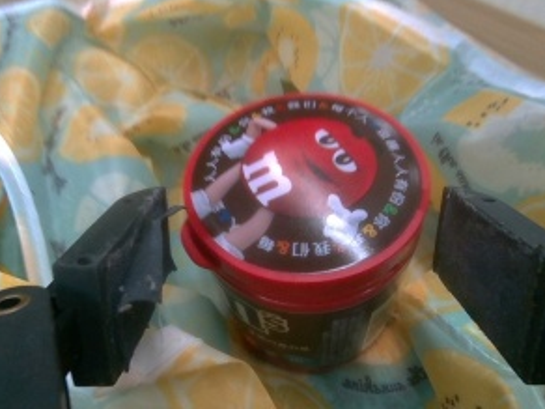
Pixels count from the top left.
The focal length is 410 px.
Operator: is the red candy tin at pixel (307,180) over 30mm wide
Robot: Yes
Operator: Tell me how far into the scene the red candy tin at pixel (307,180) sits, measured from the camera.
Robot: About 84mm
